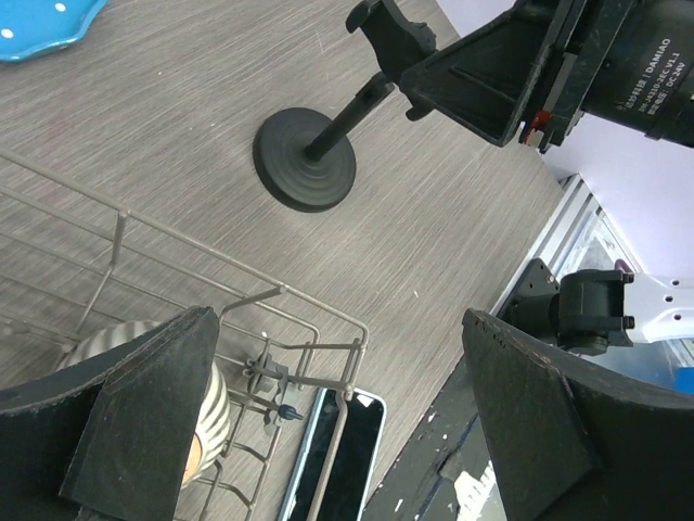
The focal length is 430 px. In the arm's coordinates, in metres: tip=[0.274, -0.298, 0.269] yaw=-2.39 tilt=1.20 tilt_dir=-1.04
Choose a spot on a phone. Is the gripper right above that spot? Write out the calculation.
Phone: at (352, 469)
Spot straight below the gripper: (199, 353)
Offset right in the picture ≈ 0.146 m
Offset up in the picture ≈ -0.105 m
Picture right, in the arm's axes = (cos(yaw), sin(yaw)) = (cos(-2.39), sin(-2.39)) = (-0.731, -0.683)
Picture up, in the arm's axes = (-sin(yaw), cos(yaw)) = (0.683, -0.731)
Move = offset right × picture right + offset up × picture up = 0.146 × (-0.731, -0.683) + (-0.105) × (0.683, -0.731) = (-0.178, -0.023) m
Goal = tip + move = (0.274, -0.298) + (-0.178, -0.023) = (0.096, -0.321) m
Length of the move = √((-0.178)² + (-0.023)²) = 0.179 m
Lined up (within 0.02 m)? 0.179 ≥ 0.02, so no
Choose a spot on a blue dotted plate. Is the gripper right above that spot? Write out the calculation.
Blue dotted plate: at (37, 27)
Spot straight below the gripper: (199, 353)
Offset right in the picture ≈ -0.151 m
Offset up in the picture ≈ 0.252 m
Picture right, in the arm's axes = (cos(yaw), sin(yaw)) = (cos(-2.39), sin(-2.39)) = (-0.731, -0.683)
Picture up, in the arm's axes = (-sin(yaw), cos(yaw)) = (0.683, -0.731)
Move = offset right × picture right + offset up × picture up = -0.151 × (-0.731, -0.683) + 0.252 × (0.683, -0.731) = (0.282, -0.081) m
Goal = tip + move = (0.274, -0.298) + (0.282, -0.081) = (0.556, -0.379) m
Length of the move = √(0.282² + (-0.081)²) = 0.293 m
Lined up (within 0.02 m)? 0.293 ≥ 0.02, so no
